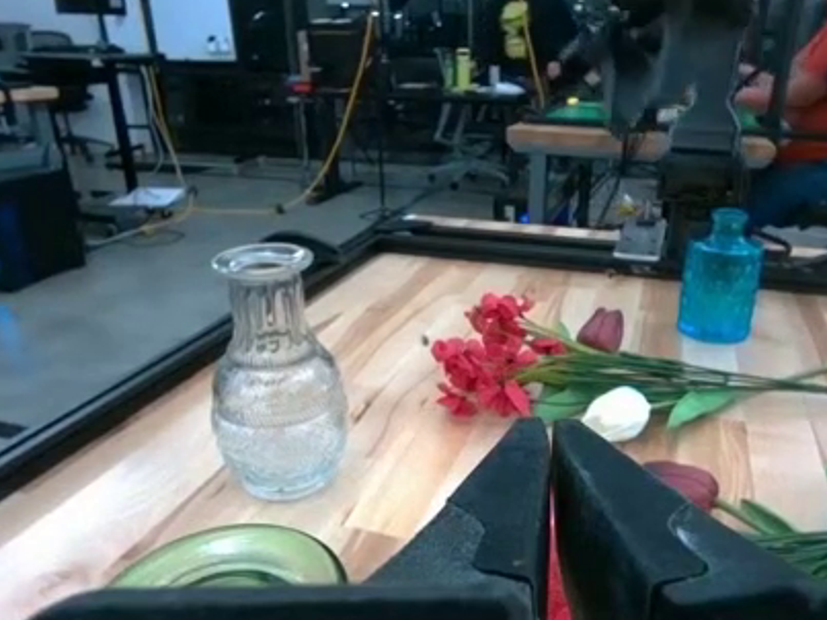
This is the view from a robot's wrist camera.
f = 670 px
The gap between the jaw tips and the maroon tulip at 606,327 is about 16.4 inches.
I need to move sideways to line up with the white tulip at 618,411, and the move is 2.8 inches right.
The picture puts the white tulip at 618,411 at a depth of 16.3 inches.
